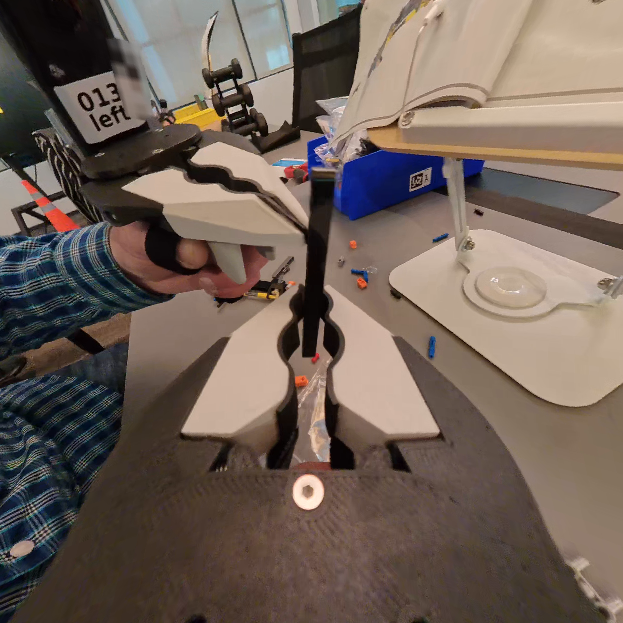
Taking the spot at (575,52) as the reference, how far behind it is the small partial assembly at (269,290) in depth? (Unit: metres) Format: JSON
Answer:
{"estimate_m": 0.228}
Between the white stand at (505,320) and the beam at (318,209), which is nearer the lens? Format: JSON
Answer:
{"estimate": "beam"}
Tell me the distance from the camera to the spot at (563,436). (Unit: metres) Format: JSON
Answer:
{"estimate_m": 0.189}
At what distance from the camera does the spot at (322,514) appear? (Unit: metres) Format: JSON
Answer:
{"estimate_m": 0.047}
